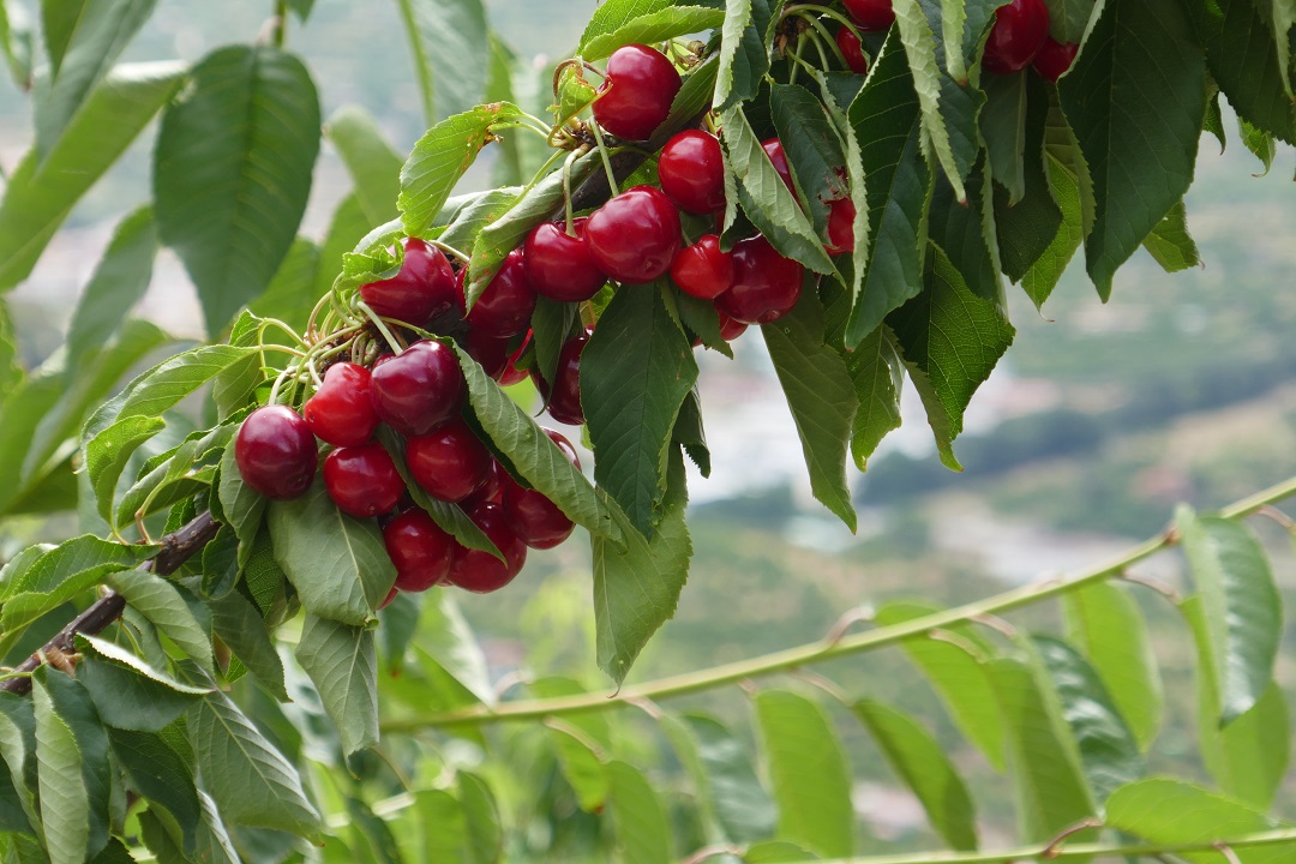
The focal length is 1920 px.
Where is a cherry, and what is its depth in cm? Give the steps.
Pixel: (414, 287)
Edges: (375, 311), (449, 262)
Span in pixels = √((449 − 375)² + (311 − 262)²) = 89 px
Actual span ≈ 2.3 cm
Distance = focal length × actual span ÷ span in pixels = 1920 × 2.3 ÷ 89 = 49.6 cm
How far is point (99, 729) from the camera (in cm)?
48.5
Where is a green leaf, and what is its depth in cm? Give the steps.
Pixel: (237, 173)
Edges: (210, 333), (262, 46)
Span in pixels = √((262 − 210)² + (333 − 46)²) = 292 px
Actual span ≈ 10.6 cm
Distance = focal length × actual span ÷ span in pixels = 1920 × 10.6 ÷ 292 = 69.7 cm
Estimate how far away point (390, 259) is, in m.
0.488
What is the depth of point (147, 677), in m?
0.485
